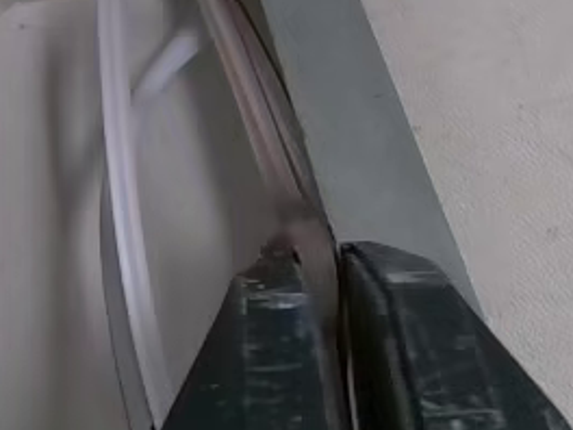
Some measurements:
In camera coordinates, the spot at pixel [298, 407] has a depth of 7.2cm.
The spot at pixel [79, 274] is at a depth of 14.7cm.
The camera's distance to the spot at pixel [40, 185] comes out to 15.5cm.
